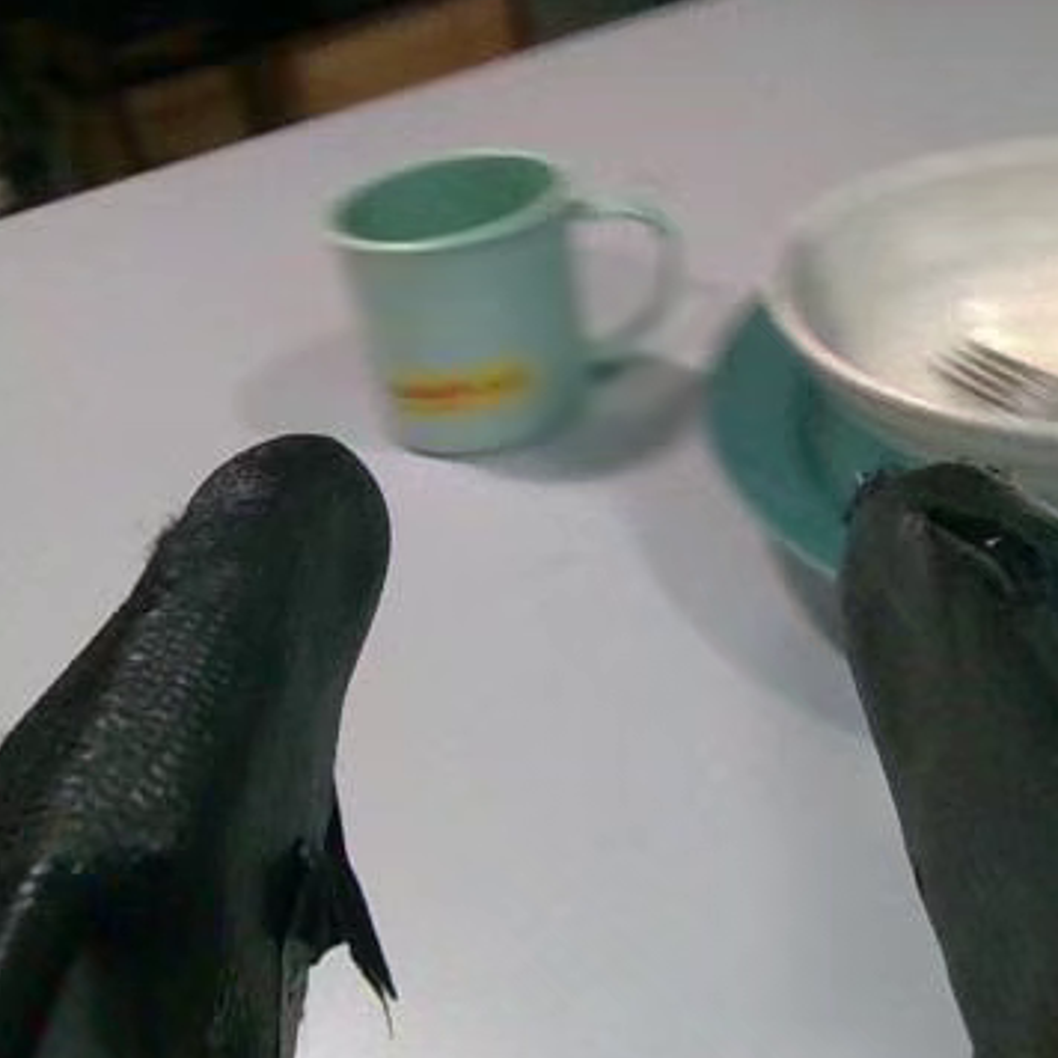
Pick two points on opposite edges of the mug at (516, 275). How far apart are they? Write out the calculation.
Real span ≈ 9.5 cm
Endpoints: (479, 155), (563, 424)
Span in pixels = √((563 - 479)² + (424 - 155)²) = 282 px
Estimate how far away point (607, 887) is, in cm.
24.7
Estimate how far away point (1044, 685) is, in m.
0.07
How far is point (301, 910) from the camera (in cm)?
7.6
